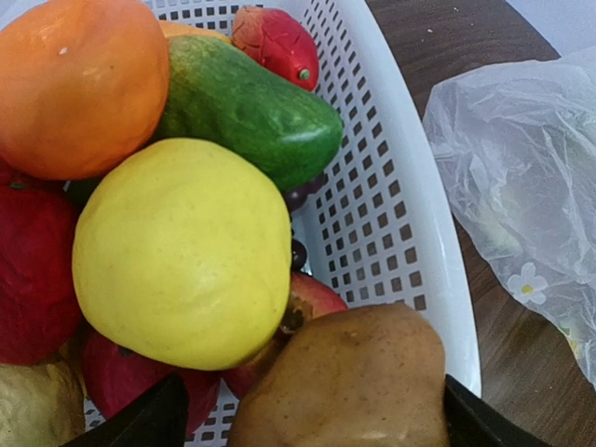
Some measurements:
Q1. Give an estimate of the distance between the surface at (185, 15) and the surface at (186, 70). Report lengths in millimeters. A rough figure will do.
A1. Straight line: 161 millimetres.

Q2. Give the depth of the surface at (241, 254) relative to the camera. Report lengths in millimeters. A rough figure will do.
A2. Maybe 79 millimetres.

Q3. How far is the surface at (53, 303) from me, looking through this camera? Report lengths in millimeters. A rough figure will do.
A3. Estimated at 79 millimetres.

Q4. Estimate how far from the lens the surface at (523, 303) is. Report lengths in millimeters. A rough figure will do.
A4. Estimated at 222 millimetres.

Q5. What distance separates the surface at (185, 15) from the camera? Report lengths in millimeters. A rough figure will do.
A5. Close to 207 millimetres.

